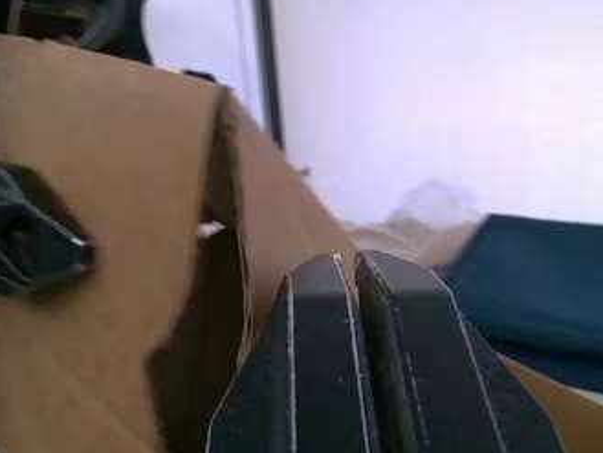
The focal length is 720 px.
Operator: What distance is the spot at pixel (319, 424) from the camera at, in m?
Robot: Roughly 0.062 m.
Operator: So how far away from us is the spot at pixel (376, 426) in this picture, in m?
Robot: Close to 0.064 m.
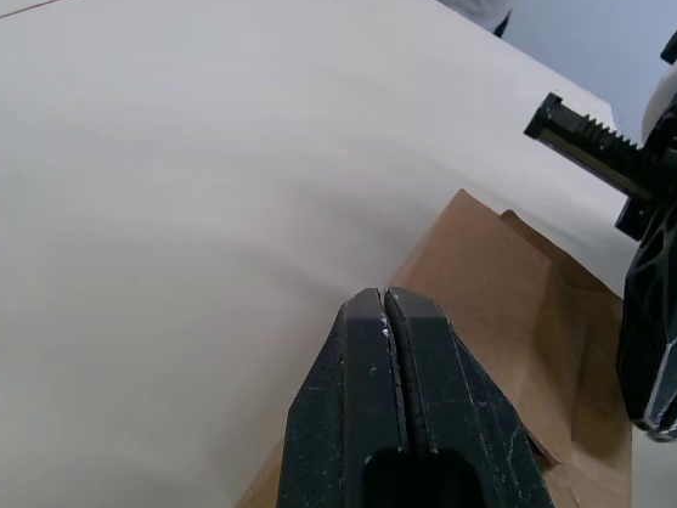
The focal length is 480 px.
Operator: What distance is the spot at pixel (434, 355) from the camera at, in m?
Robot: Roughly 0.067 m.
Operator: So how far away from us is the spot at pixel (321, 362) in this picture, in m?
Robot: Close to 0.073 m.
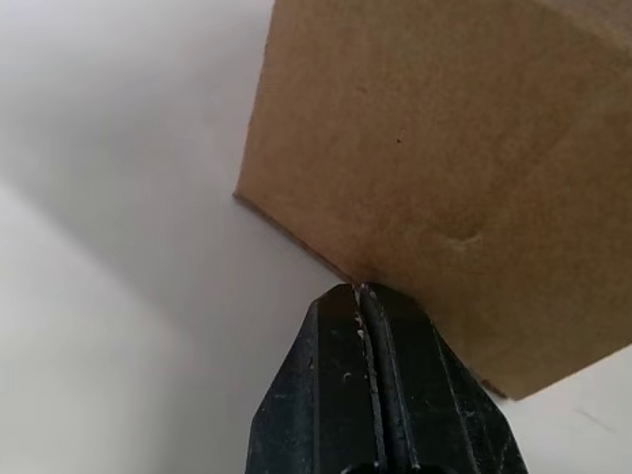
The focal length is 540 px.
Operator: What distance is the spot at pixel (419, 318) from the camera at, in m?
Robot: Roughly 0.072 m.
Operator: So how far away from us is the spot at pixel (468, 432) in this picture, in m?
Robot: Close to 0.061 m.
